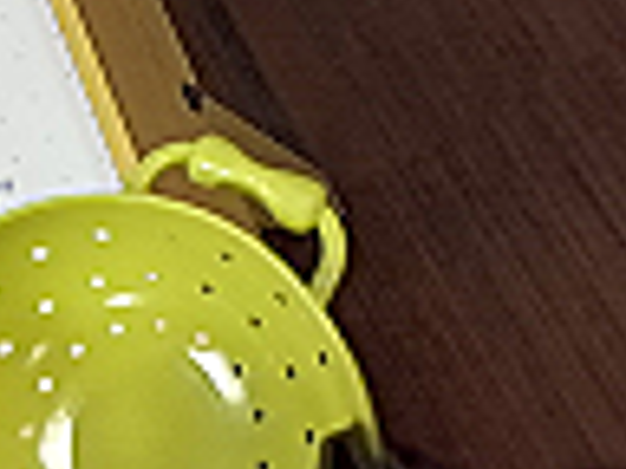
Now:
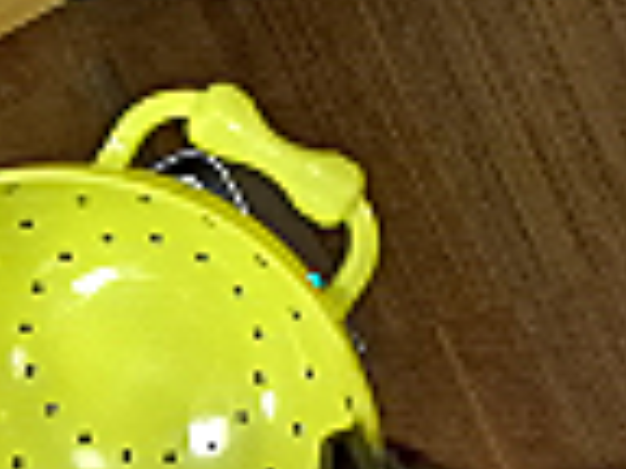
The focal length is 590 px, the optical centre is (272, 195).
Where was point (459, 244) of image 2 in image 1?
[530, 459]
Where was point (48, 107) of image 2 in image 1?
hidden
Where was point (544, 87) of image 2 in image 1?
[589, 316]
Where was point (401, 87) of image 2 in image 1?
[460, 316]
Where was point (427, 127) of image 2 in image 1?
[487, 350]
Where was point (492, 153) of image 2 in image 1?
[550, 374]
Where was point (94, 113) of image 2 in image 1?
hidden
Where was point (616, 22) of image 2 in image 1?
out of view
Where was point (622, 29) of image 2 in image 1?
out of view
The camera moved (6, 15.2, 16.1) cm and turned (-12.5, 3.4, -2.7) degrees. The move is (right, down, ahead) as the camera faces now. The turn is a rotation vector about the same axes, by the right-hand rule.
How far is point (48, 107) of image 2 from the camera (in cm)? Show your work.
In image 1: hidden, so can't triangulate
Depth ≈ 101.6 cm
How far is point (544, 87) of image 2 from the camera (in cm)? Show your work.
In image 1: (589, 316)
Lens distortion: small
Corrected for the turn = (589, 316) rotated by (12.5, -3.4, 2.7) degrees = (536, 197)
Shift in y = 197 − 87 = 110 px
Pixels from centre = 197 − 195 = 2 px
Depth = (focal length × move down − pixels from centre × move ahead) / shift = (590 × 15.2 − 2 × 16.1) / 110 = (8968 − 32.2) / 110 = 8935.8 / 110 = 81.2 cm
